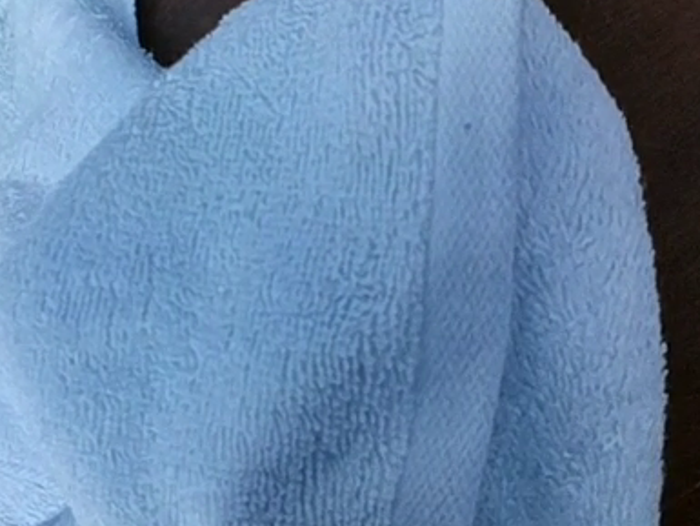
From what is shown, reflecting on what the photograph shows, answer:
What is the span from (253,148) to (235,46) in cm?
1.9

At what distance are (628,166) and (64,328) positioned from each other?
10.7 centimetres

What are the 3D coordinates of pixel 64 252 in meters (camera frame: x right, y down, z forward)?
(-0.057, -0.002, 0.114)

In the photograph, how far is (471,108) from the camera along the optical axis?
85mm

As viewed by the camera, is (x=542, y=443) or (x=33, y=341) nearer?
(x=542, y=443)

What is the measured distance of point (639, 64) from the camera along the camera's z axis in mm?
103

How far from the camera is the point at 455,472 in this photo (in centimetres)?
8.7

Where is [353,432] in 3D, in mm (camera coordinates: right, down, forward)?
(1, 25, 88)

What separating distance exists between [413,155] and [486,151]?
10 millimetres

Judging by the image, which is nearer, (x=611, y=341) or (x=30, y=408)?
(x=611, y=341)

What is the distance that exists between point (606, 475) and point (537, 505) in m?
0.01

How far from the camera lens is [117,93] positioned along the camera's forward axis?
14.4 centimetres

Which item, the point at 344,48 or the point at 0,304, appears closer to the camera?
the point at 344,48

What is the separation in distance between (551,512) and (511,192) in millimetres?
48

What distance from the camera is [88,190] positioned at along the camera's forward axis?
0.369 ft

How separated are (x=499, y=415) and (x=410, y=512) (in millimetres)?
20

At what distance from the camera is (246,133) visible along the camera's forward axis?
0.10m

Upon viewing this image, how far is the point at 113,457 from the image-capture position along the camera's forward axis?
108mm

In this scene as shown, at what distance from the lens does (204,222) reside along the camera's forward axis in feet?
0.33

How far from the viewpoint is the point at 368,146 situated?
3.48 inches

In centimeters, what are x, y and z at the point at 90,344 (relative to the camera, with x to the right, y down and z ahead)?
(-5.0, 1.6, 11.1)
